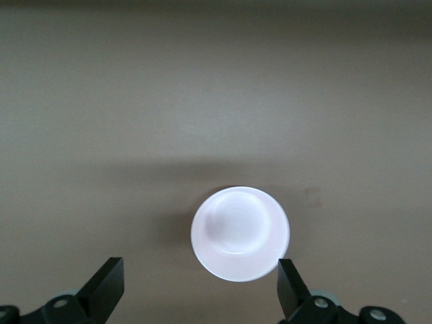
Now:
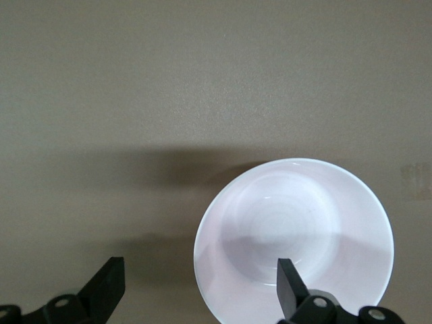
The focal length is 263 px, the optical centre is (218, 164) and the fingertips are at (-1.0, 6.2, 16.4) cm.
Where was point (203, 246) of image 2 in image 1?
[196, 230]
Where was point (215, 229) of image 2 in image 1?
[203, 220]
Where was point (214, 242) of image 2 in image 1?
[201, 227]
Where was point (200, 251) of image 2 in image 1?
[194, 232]
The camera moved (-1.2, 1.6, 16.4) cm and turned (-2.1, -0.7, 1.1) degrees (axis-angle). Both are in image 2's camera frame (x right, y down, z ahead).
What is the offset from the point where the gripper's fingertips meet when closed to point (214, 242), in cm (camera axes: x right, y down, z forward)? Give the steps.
In image 1: (201, 227)
Lens distortion: small
With the camera's turn undone = (201, 227) rotated by (2.1, 0.7, -1.1) degrees = (205, 217)
Disparity in y = 217 − 242 = -25 px
Pixels from centre = 217 − 164 = 53 px
Depth = (focal length × move down − pixels from centre × move ahead) / disparity = (263 × 1.6 − 53 × 16.4) / (-25) = (420.8 − 869.2) / (-25) = -448.4 / (-25) = 17.9 cm
Right of the camera = (x − centre x) × depth / focal length = (214 − 218) × 17.9 / 263 = -0.3 cm
Down from the camera = (y − centre y) × depth / focal length = (242 − 164) × 17.9 / 263 = 5.3 cm
Offset = (right, down, depth) − fingertips = (-0.3, 5.3, 17.9) − (-1.0, 6.2, 16.4) = (0.7, -0.9, 1.5) cm
If I closed now, would that point be between the fingertips? no
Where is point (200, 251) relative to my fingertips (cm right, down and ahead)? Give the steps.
In image 1: (194, 232)
Lens distortion: small
With the camera's turn undone = (194, 232) rotated by (2.1, 0.7, -1.1) degrees = (199, 222)
Disparity in y = 222 − 251 = -29 px
Pixels from centre = 222 − 164 = 58 px
Depth = (focal length × move down − pixels from centre × move ahead) / disparity = (263 × 1.6 − 58 × 16.4) / (-29) = (420.8 − 951.2) / (-29) = -530.4 / (-29) = 18.3 cm
Right of the camera = (x − centre x) × depth / focal length = (200 − 218) × 18.3 / 263 = -1.3 cm
Down from the camera = (y − centre y) × depth / focal length = (251 − 164) × 18.3 / 263 = 6.1 cm
Offset = (right, down, depth) − fingertips = (-1.3, 6.1, 18.3) − (-1.0, 6.2, 16.4) = (-0.3, -0.1, 1.9) cm
If I closed now, would that point be between the fingertips? no
